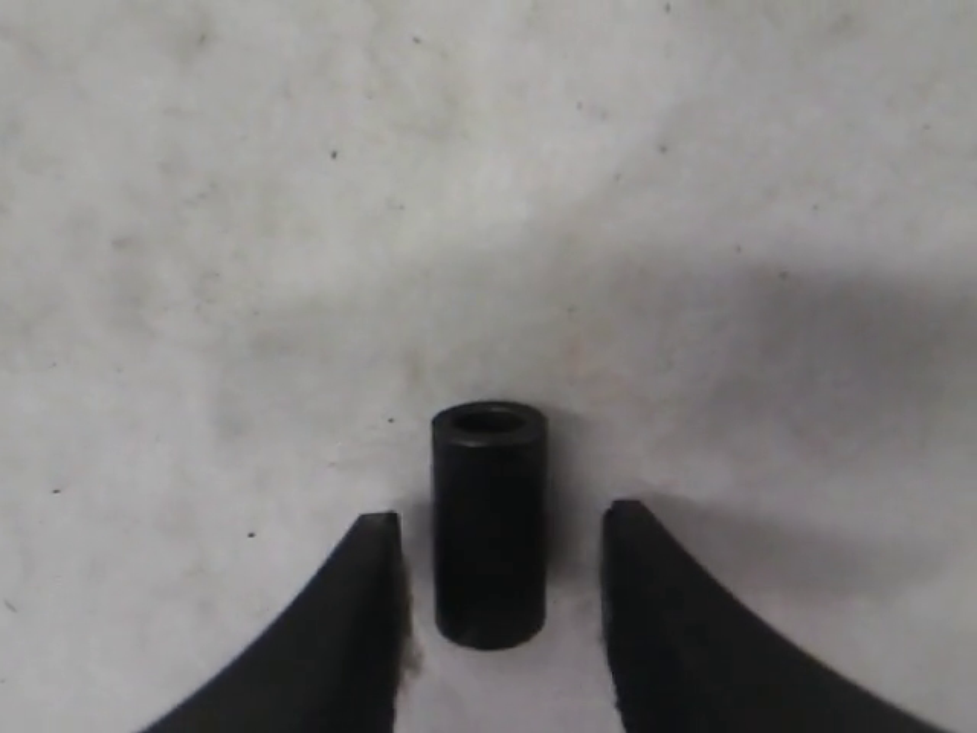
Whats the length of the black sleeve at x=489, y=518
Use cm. 3.5
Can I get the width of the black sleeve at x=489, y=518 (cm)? 1.6
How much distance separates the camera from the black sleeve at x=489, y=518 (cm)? 10.1
